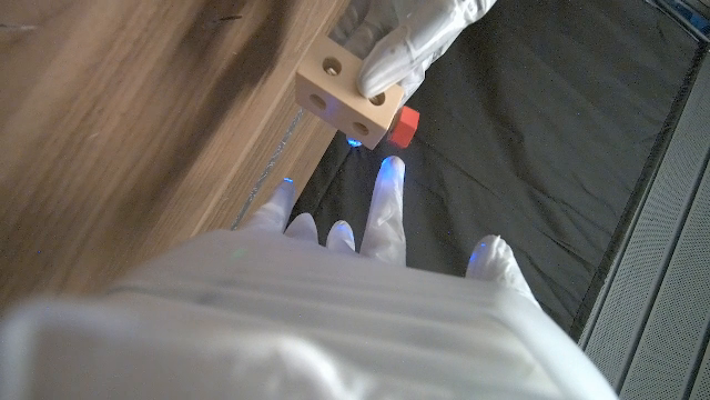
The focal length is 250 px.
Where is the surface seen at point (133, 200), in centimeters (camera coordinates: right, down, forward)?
(-16.5, -0.5, 18.1)

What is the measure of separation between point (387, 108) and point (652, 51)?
1091mm

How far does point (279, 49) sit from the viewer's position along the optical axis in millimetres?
249

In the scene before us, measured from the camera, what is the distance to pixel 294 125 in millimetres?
374

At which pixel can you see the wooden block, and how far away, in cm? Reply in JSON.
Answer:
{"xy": [344, 99], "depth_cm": 14.1}

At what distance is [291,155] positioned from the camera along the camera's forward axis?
1.384 ft

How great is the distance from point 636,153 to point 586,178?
174mm

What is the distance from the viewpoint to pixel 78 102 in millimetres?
123

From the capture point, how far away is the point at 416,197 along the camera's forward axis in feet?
2.10

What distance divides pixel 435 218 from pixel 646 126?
68.2 centimetres

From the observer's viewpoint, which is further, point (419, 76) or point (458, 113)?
point (458, 113)

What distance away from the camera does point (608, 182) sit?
0.69m

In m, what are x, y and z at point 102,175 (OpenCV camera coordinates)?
(-0.158, -0.019, 0.152)

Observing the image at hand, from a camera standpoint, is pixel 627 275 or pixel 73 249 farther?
pixel 627 275

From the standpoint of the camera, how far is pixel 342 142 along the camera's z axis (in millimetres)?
627

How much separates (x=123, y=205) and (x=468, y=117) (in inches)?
28.12

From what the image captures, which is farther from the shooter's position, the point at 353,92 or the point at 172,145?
the point at 172,145

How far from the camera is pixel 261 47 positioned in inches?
8.82
